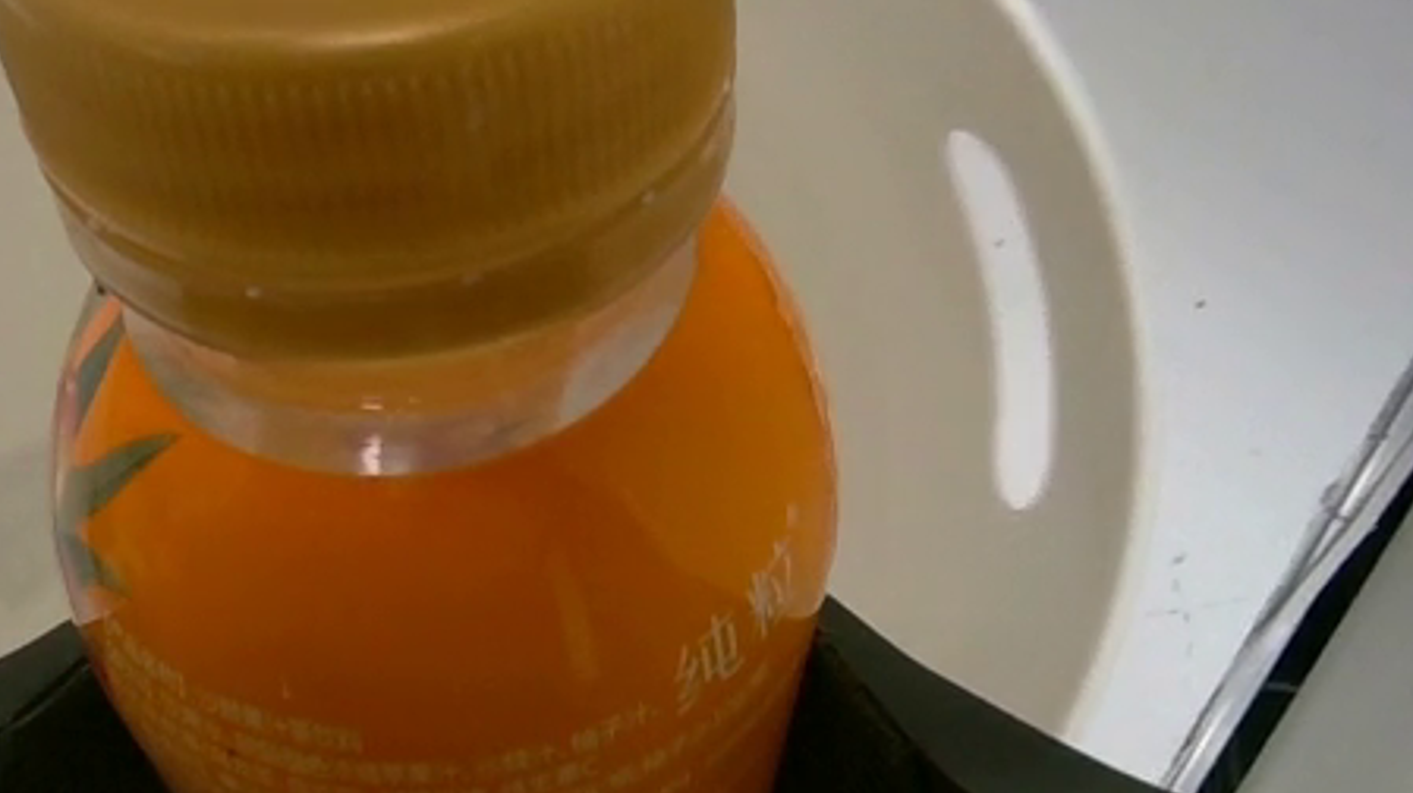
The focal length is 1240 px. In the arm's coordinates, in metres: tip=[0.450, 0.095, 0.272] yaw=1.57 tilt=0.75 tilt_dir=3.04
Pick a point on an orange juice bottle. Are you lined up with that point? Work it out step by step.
Orange juice bottle: at (448, 470)
Spot straight below the gripper: (483, 577)
Error right in the image ≈ -0.006 m
Error up in the image ≈ 0.024 m
Image right, in the arm's axes = (cos(yaw), sin(yaw)) = (cos(1.57), sin(1.57)) = (0.001, 1.000)
Image up, in the arm's axes = (-sin(yaw), cos(yaw)) = (-1.000, 0.001)
Move = error right × image right + error up × image up = -0.006 × (0.001, 1.000) + 0.024 × (-1.000, 0.001) = (-0.024, -0.006) m
Target = tip + move = (0.450, 0.095) + (-0.024, -0.006) = (0.426, 0.089) m
Length of the move = √((-0.024)² + (-0.006)²) = 0.025 m
Lined up (within 0.02 m)? 0.025 ≥ 0.02, so no
